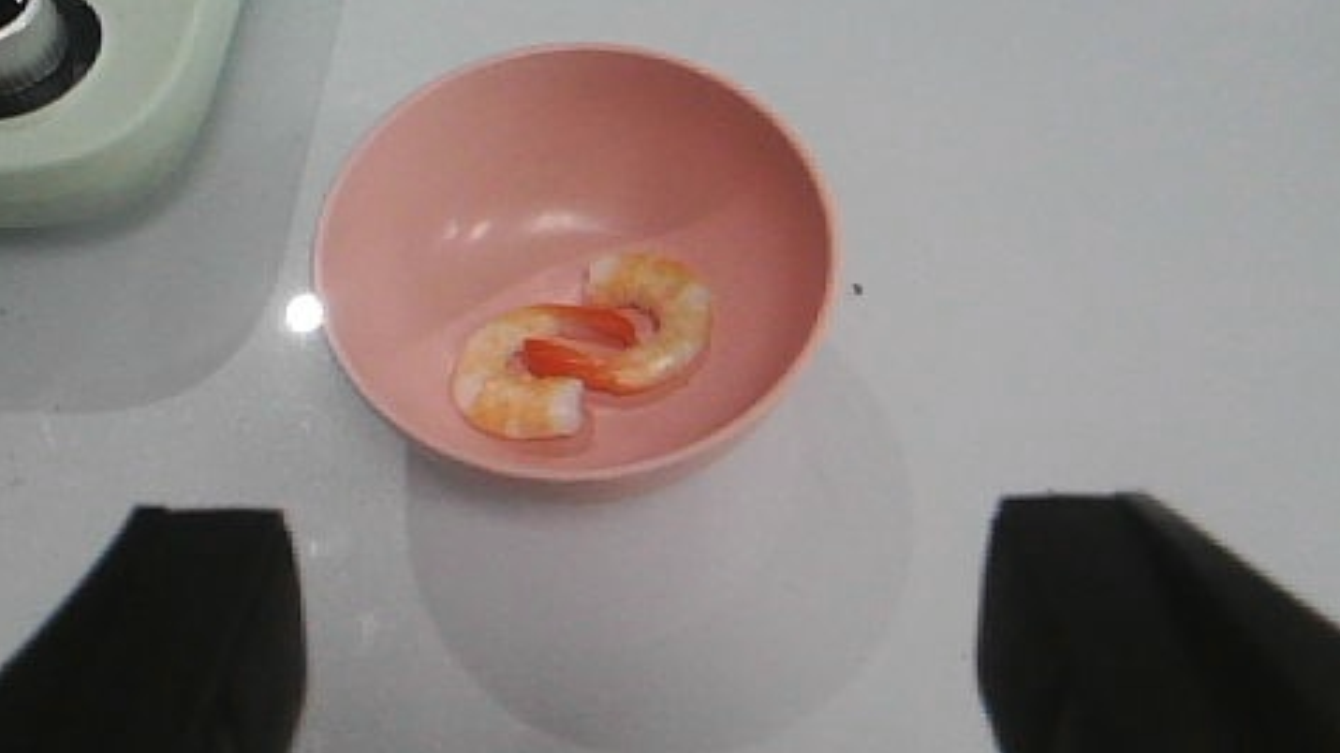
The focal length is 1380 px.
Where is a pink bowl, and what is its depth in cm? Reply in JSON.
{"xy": [537, 161], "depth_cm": 40.8}
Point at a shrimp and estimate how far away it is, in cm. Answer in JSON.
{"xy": [650, 282], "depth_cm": 40.4}
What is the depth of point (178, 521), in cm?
10.5
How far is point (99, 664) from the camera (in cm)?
8.9
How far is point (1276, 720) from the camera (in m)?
0.082
